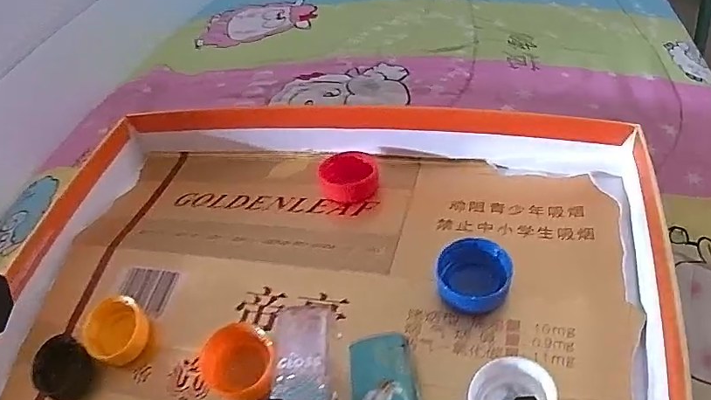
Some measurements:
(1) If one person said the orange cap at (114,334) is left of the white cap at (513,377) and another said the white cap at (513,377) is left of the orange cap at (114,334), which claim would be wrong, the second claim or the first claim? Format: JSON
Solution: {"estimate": "the second claim"}
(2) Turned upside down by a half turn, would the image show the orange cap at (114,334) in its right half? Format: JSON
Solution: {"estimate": "yes"}
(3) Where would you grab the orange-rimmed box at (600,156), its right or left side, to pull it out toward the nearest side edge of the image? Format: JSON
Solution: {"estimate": "right"}
